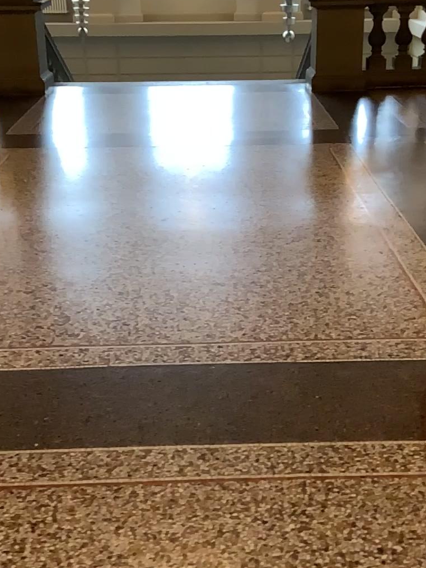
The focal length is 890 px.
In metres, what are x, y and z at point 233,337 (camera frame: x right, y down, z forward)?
(0.08, 0.21, 3.55)

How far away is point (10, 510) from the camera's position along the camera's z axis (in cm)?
251

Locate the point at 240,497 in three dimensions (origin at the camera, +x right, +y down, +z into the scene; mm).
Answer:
(80, 604, 2552)

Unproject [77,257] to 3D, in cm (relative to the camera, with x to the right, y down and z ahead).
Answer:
(-67, -13, 444)

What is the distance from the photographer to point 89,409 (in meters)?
3.02

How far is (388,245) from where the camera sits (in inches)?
178

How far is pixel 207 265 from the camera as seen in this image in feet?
14.1

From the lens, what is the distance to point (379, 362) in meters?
3.32

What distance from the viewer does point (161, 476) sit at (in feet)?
8.70

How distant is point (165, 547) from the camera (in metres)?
2.35

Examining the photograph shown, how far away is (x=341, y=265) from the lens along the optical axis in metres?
4.27

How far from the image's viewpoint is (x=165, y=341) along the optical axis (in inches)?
139
